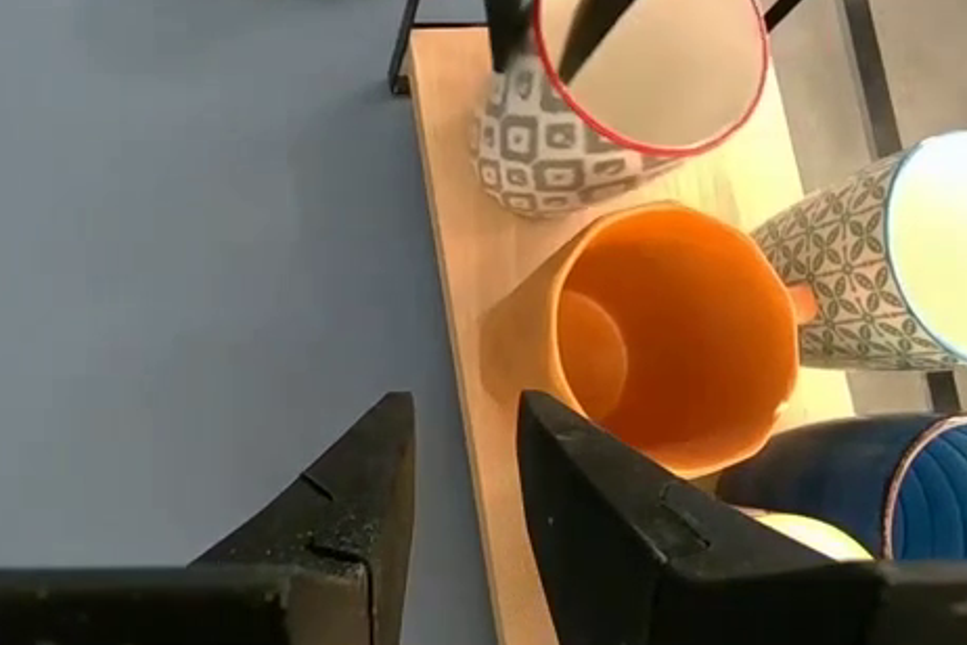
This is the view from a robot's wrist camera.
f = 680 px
In the wrist-mounted camera's picture, how far above or below the tool's aim does the blue mug seen at column 945, row 486 appear? Reply in plain English.

From the hand camera's perspective, the blue mug seen at column 945, row 486 is offset from the gripper centerline by 3.6 inches down.

Along the gripper's pointing direction, how far is the fingertip plane from the orange mug seen at column 645, row 327? Reply in plain English.

The orange mug seen at column 645, row 327 lies ahead of the gripper tips, along the gripper axis, by 6.9 inches.

Looking down the gripper's axis, how far ahead of the tips is the blue mug seen at column 945, row 486? Reply in plain English.

The axial distance from the jaws to the blue mug seen at column 945, row 486 is 4.6 inches.

What left-right shift would put the TCP in line with the orange mug seen at column 645, row 327? Reply in plain English.

I need to move sideways to line up with the orange mug seen at column 645, row 327, and the move is 3.4 inches to the right.

Determine whether the patterned mug seen at column 930, row 250 is within 10 inches of the end-effector fingertips.

Yes

Does the end effector have to travel left to line up with the blue mug seen at column 945, row 486?

No

